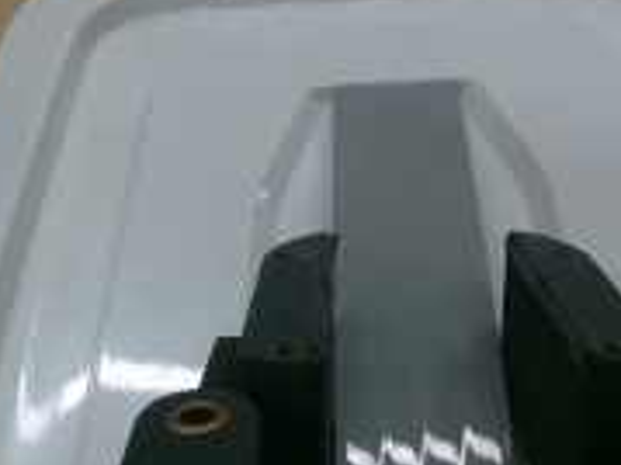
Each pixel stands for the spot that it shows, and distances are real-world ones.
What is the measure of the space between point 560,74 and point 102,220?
3.73 inches

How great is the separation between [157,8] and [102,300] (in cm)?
7.6

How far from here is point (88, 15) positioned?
17.2cm

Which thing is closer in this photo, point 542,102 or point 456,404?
point 456,404

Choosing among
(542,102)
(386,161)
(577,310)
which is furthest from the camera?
(542,102)

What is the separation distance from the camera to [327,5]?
0.173 meters

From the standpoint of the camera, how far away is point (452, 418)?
0.090 metres

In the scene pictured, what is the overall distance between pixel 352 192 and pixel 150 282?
0.042 meters

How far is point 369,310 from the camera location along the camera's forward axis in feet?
0.323

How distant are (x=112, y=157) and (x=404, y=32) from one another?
68 mm

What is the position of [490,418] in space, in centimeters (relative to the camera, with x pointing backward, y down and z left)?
(-9.0, 2.3, -2.2)

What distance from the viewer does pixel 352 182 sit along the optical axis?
117 millimetres

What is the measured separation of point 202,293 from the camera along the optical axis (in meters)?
0.121

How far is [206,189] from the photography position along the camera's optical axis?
0.137 metres

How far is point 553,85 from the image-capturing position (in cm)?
14.9

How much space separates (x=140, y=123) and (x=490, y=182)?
7.3 cm

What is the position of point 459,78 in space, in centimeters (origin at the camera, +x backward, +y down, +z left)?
(-15.0, -3.1, -3.0)

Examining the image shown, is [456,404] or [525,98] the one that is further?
[525,98]

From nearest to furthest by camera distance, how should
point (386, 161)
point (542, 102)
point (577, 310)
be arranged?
point (577, 310), point (386, 161), point (542, 102)

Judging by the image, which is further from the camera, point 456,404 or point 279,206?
point 279,206

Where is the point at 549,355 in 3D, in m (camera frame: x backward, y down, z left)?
(-0.078, 0.013, -0.025)

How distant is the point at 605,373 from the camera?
2.69 inches

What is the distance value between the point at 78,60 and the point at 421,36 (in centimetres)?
7.5
